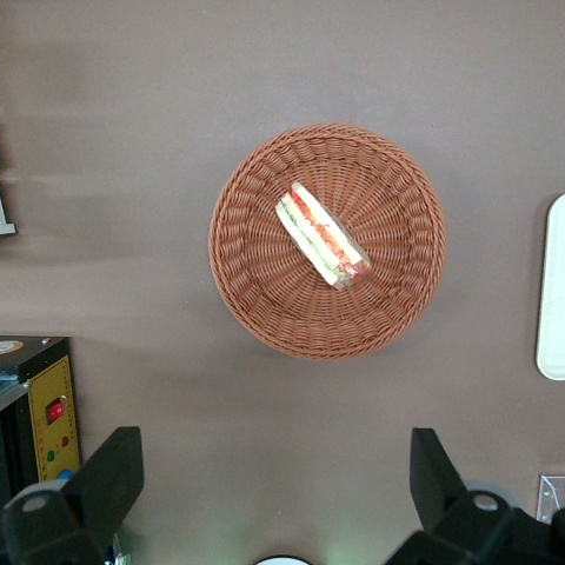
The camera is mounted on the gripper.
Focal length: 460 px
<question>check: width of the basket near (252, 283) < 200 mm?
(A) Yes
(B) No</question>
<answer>(B)</answer>
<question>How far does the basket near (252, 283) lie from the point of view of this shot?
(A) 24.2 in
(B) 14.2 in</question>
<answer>(A)</answer>
